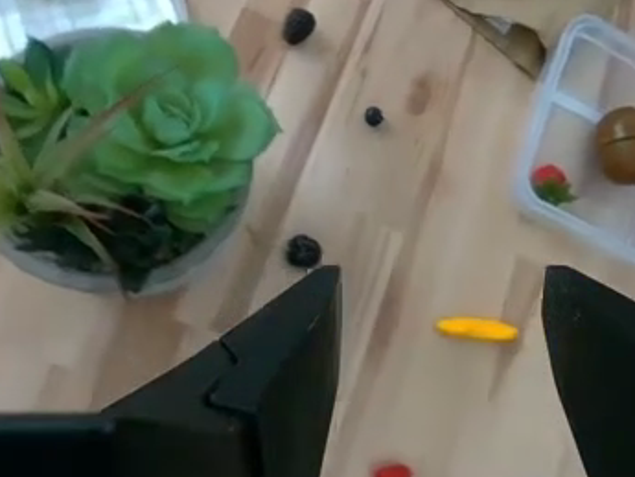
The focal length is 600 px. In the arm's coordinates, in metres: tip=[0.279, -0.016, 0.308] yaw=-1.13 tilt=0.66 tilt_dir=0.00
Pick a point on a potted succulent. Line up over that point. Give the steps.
Potted succulent: pixel (107, 144)
Going straight down, the gripper lands at: (266, 326)
Gap right in the picture ≈ -0.088 m
Gap up in the picture ≈ 0.071 m
Picture right, in the arm's axes = (cos(yaw), sin(yaw)) = (cos(-1.13), sin(-1.13)) = (0.427, -0.904)
Picture up, in the arm's axes = (-sin(yaw), cos(yaw)) = (0.904, 0.427)
Move = gap right × picture right + gap up × picture up = -0.088 × (0.427, -0.904) + 0.071 × (0.904, 0.427) = (0.027, 0.110) m
Target = tip + move = (0.279, -0.016) + (0.027, 0.110) = (0.306, 0.094) m
Distance to move = √(0.027² + 0.110²) = 0.113 m
Lined up before moving (within 0.02 m)? 0.113 ≥ 0.02, so no
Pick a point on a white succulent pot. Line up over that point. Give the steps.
White succulent pot: pixel (177, 273)
Going straight down, the gripper lands at: (266, 326)
Gap right in the picture ≈ -0.057 m
Gap up in the picture ≈ 0.022 m
Picture right, in the arm's axes = (cos(yaw), sin(yaw)) = (cos(-1.13), sin(-1.13)) = (0.427, -0.904)
Picture up, in the arm's axes = (-sin(yaw), cos(yaw)) = (0.904, 0.427)
Move = gap right × picture right + gap up × picture up = -0.057 × (0.427, -0.904) + 0.022 × (0.904, 0.427) = (-0.004, 0.061) m
Target = tip + move = (0.279, -0.016) + (-0.004, 0.061) = (0.275, 0.045) m
Distance to move = √((-0.004)² + 0.061²) = 0.061 m
Lined up before moving (within 0.02 m)? 0.061 ≥ 0.02, so no
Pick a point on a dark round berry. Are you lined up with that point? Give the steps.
Dark round berry: pixel (299, 24)
Going straight down, the gripper lands at: (266, 326)
Gap right in the picture ≈ 0.009 m
Gap up in the picture ≈ 0.219 m
Picture right, in the arm's axes = (cos(yaw), sin(yaw)) = (cos(-1.13), sin(-1.13)) = (0.427, -0.904)
Picture up, in the arm's axes = (-sin(yaw), cos(yaw)) = (0.904, 0.427)
Move = gap right × picture right + gap up × picture up = 0.009 × (0.427, -0.904) + 0.219 × (0.904, 0.427) = (0.202, 0.085) m
Target = tip + move = (0.279, -0.016) + (0.202, 0.085) = (0.481, 0.069) m
Distance to move = √(0.202² + 0.085²) = 0.219 m
Lined up (within 0.02 m)? 0.219 ≥ 0.02, so no
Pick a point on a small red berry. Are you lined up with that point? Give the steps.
Small red berry: pixel (392, 474)
Going straight down, the gripper lands at: (266, 326)
Gap right in the picture ≈ 0.089 m
Gap up in the picture ≈ -0.100 m
Picture right, in the arm's axes = (cos(yaw), sin(yaw)) = (cos(-1.13), sin(-1.13)) = (0.427, -0.904)
Picture up, in the arm's axes = (-sin(yaw), cos(yaw)) = (0.904, 0.427)
Move = gap right × picture right + gap up × picture up = 0.089 × (0.427, -0.904) + (-0.100) × (0.904, 0.427) = (-0.052, -0.123) m
Target = tip + move = (0.279, -0.016) + (-0.052, -0.123) = (0.227, -0.139) m
Distance to move = √((-0.052)² + (-0.123)²) = 0.134 m
Lined up (within 0.02 m)? 0.134 ≥ 0.02, so no
